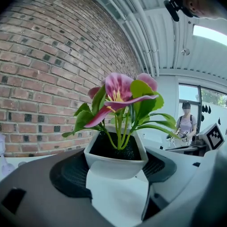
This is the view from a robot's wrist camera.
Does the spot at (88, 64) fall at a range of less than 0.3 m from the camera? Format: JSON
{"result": false}
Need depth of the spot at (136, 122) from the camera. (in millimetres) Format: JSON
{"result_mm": 94}
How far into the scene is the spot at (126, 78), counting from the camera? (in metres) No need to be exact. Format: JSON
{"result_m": 0.09}
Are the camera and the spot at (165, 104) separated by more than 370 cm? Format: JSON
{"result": false}
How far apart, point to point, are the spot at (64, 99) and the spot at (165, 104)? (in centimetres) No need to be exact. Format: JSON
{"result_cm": 236}
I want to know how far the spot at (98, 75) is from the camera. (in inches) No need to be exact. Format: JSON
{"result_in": 22}
